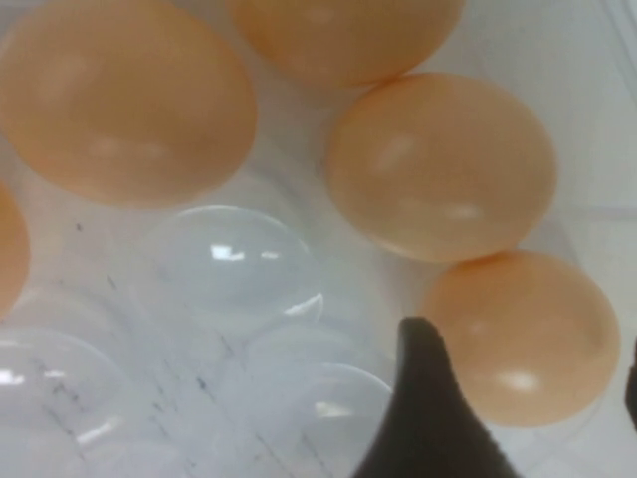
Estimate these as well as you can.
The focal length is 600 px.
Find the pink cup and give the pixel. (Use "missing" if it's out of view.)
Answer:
missing
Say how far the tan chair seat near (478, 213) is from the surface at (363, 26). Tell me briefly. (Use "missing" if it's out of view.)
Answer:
missing
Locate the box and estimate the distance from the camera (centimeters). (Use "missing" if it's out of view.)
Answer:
(239, 268), 15.6 centimeters
